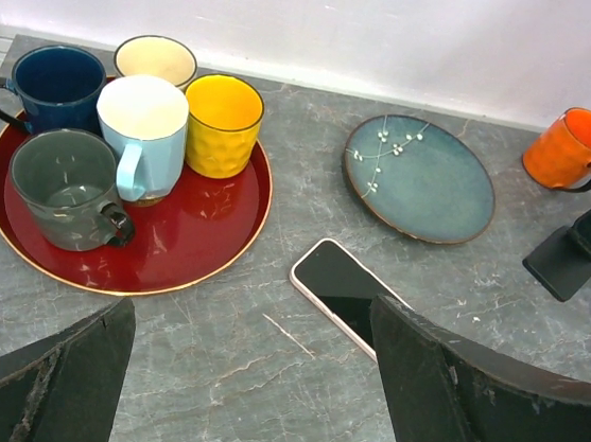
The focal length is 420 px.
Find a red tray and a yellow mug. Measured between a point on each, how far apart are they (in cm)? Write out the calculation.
Red tray: at (191, 235), depth ≈ 45.6 cm
Yellow mug: at (226, 106), depth ≈ 48.2 cm
Offset in the image plane ≈ 15.6 cm
Depth offset = 48.2 − 45.6 = 2.6 cm
Straight-line distance = √(offset in the image plane² + depth offset²) = √(15.6² + 2.6²) = 15.8 cm
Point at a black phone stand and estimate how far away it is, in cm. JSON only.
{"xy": [559, 262], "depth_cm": 54.4}
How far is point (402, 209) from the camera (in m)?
0.53
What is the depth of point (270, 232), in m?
0.48
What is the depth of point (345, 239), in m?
0.50
